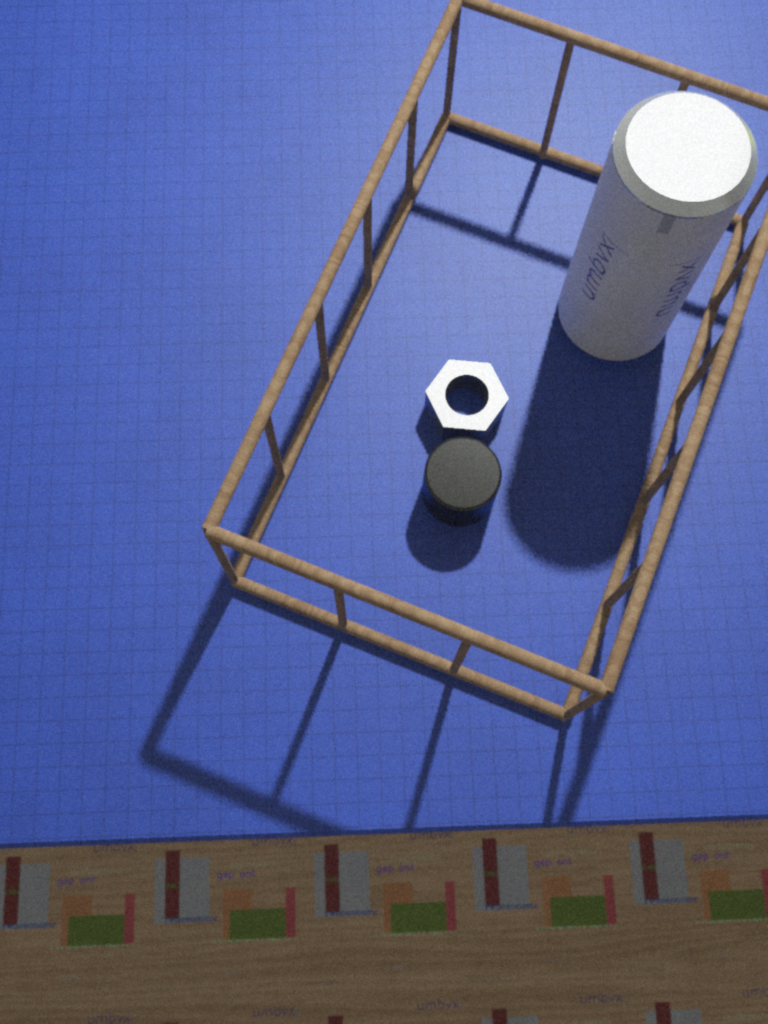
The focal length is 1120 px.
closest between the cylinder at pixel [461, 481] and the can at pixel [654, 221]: The can.
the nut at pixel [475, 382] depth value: 20.2 inches.
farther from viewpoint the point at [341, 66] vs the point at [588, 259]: The point at [341, 66].
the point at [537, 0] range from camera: 23.0 inches.
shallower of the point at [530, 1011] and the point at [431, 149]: The point at [431, 149].
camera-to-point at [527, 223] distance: 21.6 inches.
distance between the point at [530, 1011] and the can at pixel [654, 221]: 45.0 inches.
